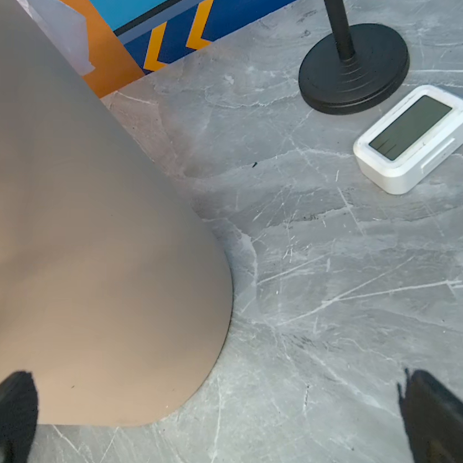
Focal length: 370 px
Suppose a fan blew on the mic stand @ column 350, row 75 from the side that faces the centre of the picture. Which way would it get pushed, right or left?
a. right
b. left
a.

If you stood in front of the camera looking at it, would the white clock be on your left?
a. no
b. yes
b.

